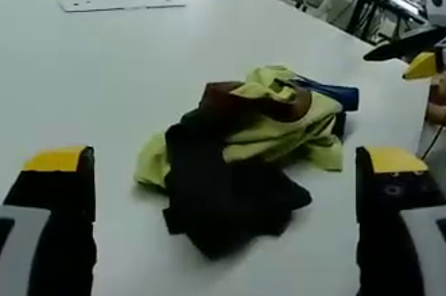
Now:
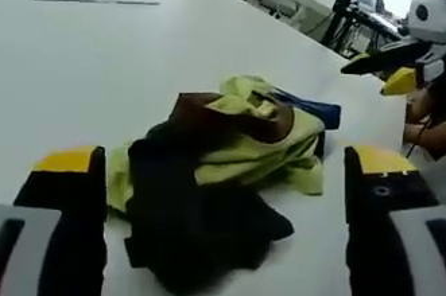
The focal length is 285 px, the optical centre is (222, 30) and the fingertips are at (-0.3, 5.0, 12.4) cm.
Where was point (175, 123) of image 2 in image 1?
[205, 109]
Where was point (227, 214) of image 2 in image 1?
[251, 187]
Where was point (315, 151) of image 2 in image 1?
[334, 130]
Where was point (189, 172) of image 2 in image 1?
[217, 152]
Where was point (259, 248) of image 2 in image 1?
[281, 217]
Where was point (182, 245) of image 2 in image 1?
[212, 213]
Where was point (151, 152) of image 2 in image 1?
[184, 135]
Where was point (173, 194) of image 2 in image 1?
[203, 171]
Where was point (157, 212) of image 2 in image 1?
[190, 187]
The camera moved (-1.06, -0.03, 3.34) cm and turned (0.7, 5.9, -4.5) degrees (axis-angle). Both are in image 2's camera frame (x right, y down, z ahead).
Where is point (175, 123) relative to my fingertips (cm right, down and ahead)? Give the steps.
Same point in image 1: (205, 109)
Lens distortion: too large to triangulate
Depth by eye ~ 19.5 cm
Right of the camera ~ -3.3 cm
Down from the camera ~ 6.7 cm
From the fingertips = (right, down, depth) - fingertips = (-3.3, 6.7, 19.5) - (-0.3, 5.0, 12.4) = (-3.0, 1.7, 7.1) cm
Between the fingers? no
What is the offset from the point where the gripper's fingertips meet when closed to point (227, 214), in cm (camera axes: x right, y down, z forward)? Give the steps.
Same point in image 1: (251, 187)
Lens distortion: too large to triangulate
Depth by eye ~ 17.1 cm
Right of the camera ~ 0.3 cm
Down from the camera ~ 13.1 cm
From the fingertips = (right, down, depth) - fingertips = (0.3, 13.1, 17.1) - (-0.3, 5.0, 12.4) = (0.6, 8.1, 4.7) cm
Between the fingers? no
